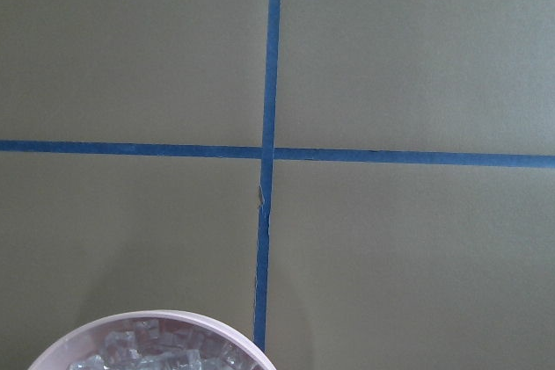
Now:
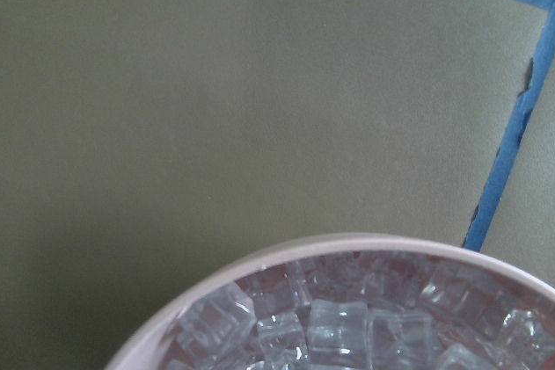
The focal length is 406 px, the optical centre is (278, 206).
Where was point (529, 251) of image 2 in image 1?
[297, 298]
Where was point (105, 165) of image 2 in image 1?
[35, 302]
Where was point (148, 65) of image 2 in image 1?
[49, 240]
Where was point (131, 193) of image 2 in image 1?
[51, 315]
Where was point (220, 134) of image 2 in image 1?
[95, 269]
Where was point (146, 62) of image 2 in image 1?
[48, 239]
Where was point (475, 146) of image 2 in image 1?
[242, 242]
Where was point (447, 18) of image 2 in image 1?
[205, 177]
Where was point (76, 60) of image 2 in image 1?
[11, 246]
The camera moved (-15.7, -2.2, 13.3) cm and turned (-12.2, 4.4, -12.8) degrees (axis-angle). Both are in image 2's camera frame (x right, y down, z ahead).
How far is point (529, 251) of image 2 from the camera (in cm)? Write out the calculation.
In image 1: (297, 298)
Lens distortion: small
Corrected for the turn = (297, 298) rotated by (12.2, -4.4, 12.8) degrees = (255, 209)
Parallax in x = 255 - 529 = -274 px
Pixels from centre = 255 - 278 = -23 px
Depth = (focal length × move right - pixels from centre × move ahead) / parallax = (406 × (-15.7) - (-23) × 13.3) / (-274) = (-6374.2 - (-305.9)) / (-274) = -6068.3 / (-274) = 22.1 cm
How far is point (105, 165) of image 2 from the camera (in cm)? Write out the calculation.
In image 1: (35, 302)
Lens distortion: small
Corrected for the turn = (35, 302) rotated by (12.2, -4.4, 12.8) degrees = (-12, 156)
Parallax in x = -12 - 105 = -117 px
Pixels from centre = -12 - 278 = -290 px
Depth = (focal length × move right - pixels from centre × move ahead) / parallax = (406 × (-15.7) - (-290) × 13.3) / (-117) = (-6374.2 - (-3857)) / (-117) = -2517.2 / (-117) = 21.5 cm
